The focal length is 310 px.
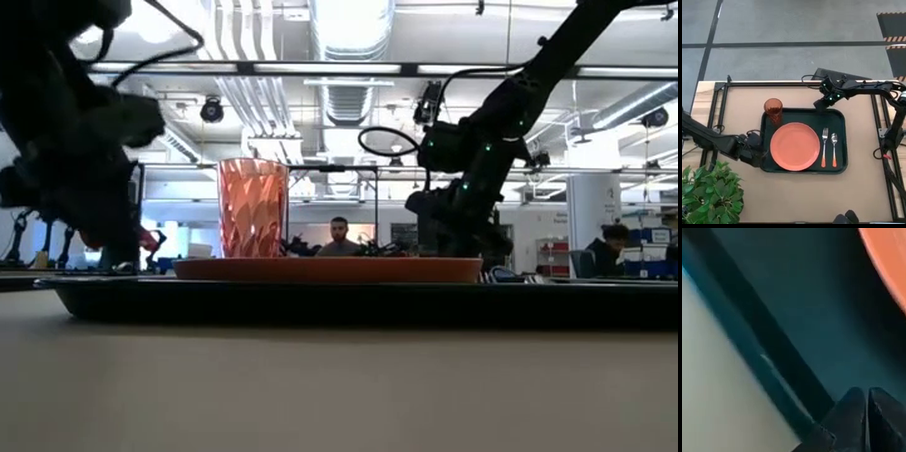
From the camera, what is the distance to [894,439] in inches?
2.72

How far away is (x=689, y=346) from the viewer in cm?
17.6

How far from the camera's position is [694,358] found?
0.572 ft

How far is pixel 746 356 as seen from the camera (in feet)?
0.567

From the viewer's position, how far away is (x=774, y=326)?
174mm

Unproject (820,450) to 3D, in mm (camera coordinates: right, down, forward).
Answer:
(5, 22, 62)

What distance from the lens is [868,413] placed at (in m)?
0.090

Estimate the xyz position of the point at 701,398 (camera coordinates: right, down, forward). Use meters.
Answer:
(-0.047, 0.031, 0.170)

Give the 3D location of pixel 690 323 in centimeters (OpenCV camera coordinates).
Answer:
(-5.5, -0.9, 17.7)

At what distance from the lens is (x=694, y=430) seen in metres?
0.167

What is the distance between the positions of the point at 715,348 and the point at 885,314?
9.5 centimetres

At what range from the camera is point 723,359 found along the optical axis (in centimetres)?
17.3

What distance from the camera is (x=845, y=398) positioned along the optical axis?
92mm
